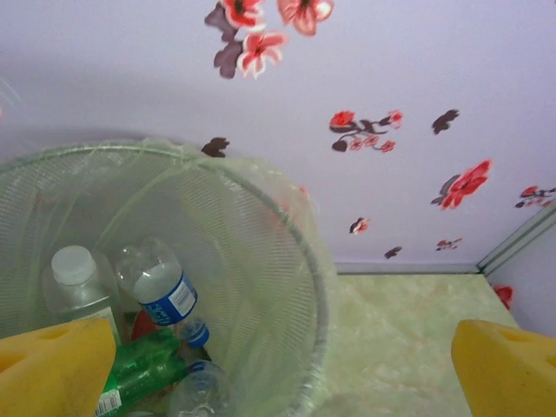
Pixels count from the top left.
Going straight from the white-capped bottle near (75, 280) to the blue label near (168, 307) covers 100 millimetres.
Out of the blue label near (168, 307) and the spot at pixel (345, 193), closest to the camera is the blue label near (168, 307).
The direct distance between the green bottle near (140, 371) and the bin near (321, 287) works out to 216 millimetres.
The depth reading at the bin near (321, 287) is 257 millimetres.
